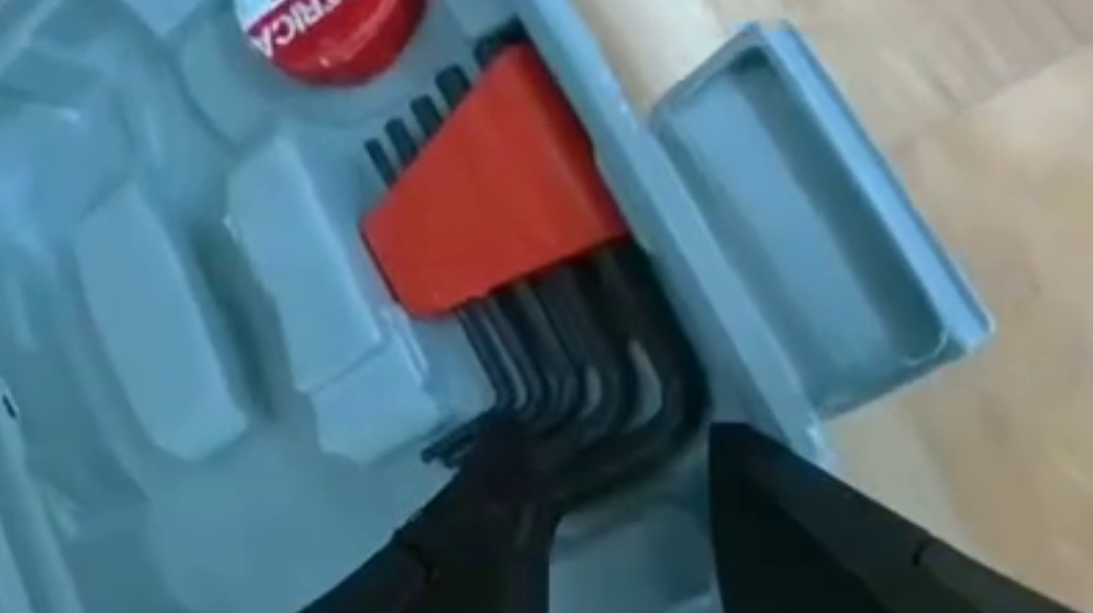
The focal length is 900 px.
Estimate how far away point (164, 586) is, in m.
0.152
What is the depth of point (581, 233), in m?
0.117
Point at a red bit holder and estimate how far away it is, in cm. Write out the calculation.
Pixel: (495, 211)
Edges: (362, 231), (582, 135)
Size in pixels = sqrt((582 - 362)^2 + (231 - 135)^2) = 240 px
True size: about 3.5 cm
Depth = focal length * true size / size in pixels = 900 * 3.5 / 240 = 13.1 cm
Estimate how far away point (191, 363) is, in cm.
14.4
